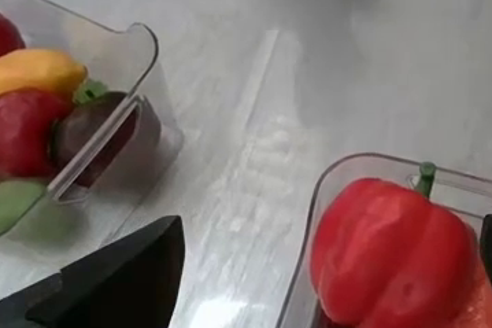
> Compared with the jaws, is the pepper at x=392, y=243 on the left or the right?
right
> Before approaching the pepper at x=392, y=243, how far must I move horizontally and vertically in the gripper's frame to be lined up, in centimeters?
right: 3.6 / down: 5.0
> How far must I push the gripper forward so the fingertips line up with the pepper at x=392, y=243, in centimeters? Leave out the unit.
8.2
